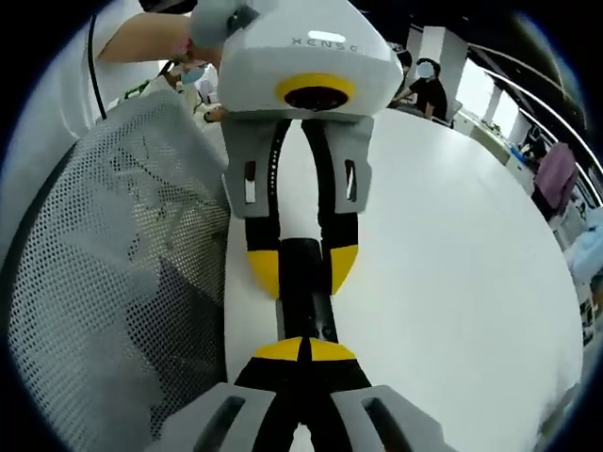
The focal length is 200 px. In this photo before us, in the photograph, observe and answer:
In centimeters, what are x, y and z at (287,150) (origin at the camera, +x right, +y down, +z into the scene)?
(-2.6, -15.0, 30.6)

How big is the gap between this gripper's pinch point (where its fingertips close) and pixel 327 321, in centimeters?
1.3

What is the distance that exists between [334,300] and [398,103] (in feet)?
7.13

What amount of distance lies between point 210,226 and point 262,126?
0.458 feet

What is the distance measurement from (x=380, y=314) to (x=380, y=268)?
4.7 cm

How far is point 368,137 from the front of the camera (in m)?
0.10

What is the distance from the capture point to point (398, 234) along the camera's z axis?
0.21 meters

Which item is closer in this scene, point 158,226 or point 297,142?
point 158,226

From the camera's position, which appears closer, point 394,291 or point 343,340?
point 343,340

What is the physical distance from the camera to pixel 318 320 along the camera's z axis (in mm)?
136

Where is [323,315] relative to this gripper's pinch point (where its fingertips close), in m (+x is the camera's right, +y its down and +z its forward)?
(0.004, 0.001, 0.012)

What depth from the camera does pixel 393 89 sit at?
0.05 m

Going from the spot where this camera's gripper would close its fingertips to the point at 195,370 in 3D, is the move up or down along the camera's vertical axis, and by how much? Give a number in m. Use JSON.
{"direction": "down", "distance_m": 0.051}

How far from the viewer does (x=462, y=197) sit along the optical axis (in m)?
0.28

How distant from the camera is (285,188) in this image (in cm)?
24.4

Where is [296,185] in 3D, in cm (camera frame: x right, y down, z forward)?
(-0.9, -7.0, 24.9)

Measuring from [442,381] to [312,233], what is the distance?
0.665 feet

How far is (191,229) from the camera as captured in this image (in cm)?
17.5

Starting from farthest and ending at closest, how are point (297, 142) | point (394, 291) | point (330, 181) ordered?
point (297, 142) → point (394, 291) → point (330, 181)

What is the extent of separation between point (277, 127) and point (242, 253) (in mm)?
123

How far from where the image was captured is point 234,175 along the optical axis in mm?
107

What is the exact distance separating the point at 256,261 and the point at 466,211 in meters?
0.34

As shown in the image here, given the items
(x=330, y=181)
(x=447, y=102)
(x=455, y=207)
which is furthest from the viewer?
(x=447, y=102)

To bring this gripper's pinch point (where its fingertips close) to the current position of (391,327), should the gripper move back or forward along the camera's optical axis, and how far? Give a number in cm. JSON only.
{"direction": "forward", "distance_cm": 2.1}

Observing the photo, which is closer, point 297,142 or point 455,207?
point 455,207

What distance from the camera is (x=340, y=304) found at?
16.1cm

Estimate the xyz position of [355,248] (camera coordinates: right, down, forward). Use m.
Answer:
(0.037, 0.005, 0.137)
